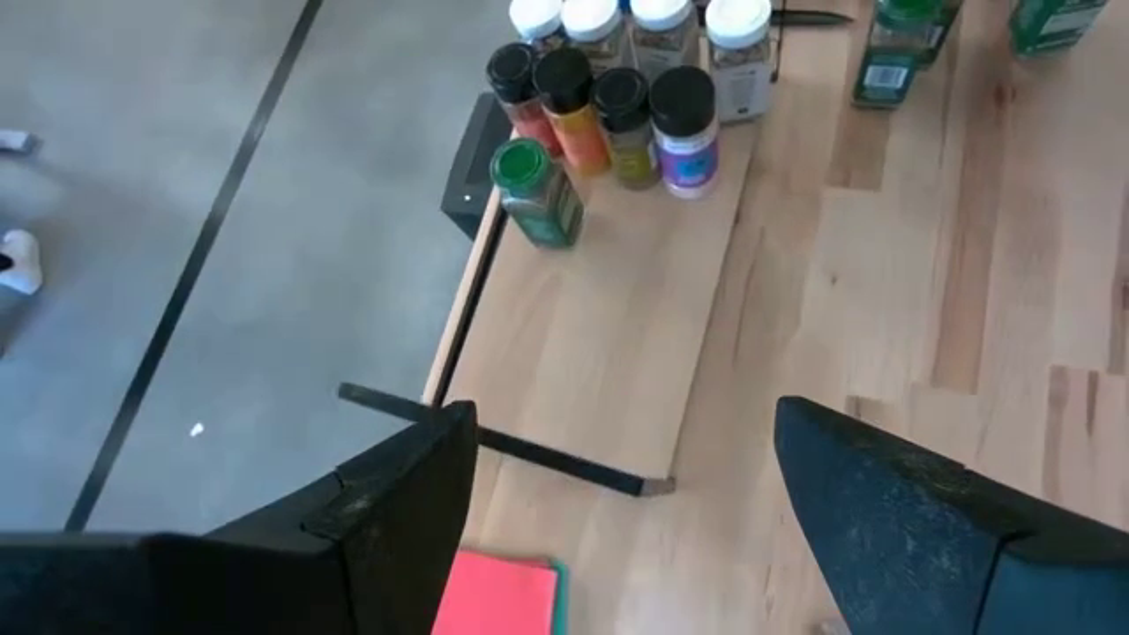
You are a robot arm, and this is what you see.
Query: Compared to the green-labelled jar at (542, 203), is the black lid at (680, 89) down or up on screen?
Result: up
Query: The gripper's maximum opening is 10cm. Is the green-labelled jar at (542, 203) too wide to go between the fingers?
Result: nope
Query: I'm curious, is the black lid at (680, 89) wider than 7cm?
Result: nope
